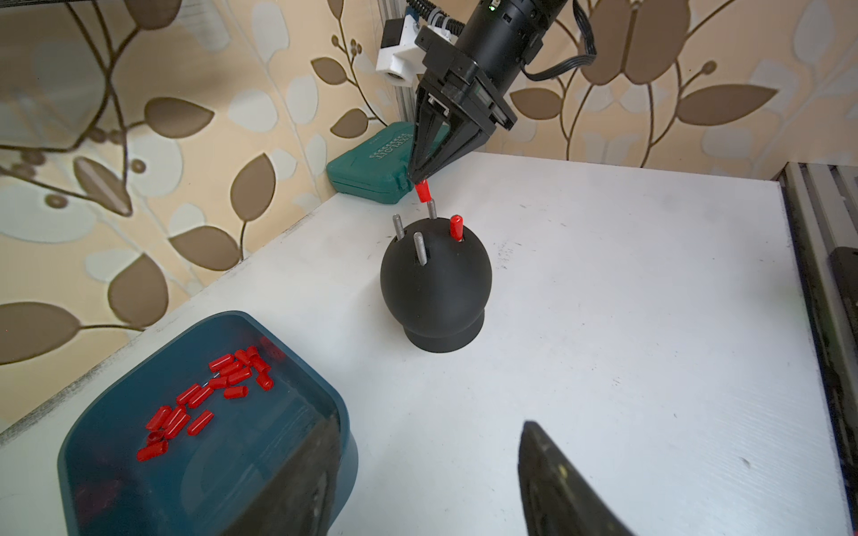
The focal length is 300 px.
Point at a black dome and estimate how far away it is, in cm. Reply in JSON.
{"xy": [436, 287], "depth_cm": 26.4}
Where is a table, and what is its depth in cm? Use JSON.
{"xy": [627, 325], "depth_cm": 31.0}
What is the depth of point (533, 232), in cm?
44.2
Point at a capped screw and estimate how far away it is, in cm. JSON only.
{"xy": [456, 227], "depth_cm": 27.4}
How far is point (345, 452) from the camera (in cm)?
21.4
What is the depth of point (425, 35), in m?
0.254
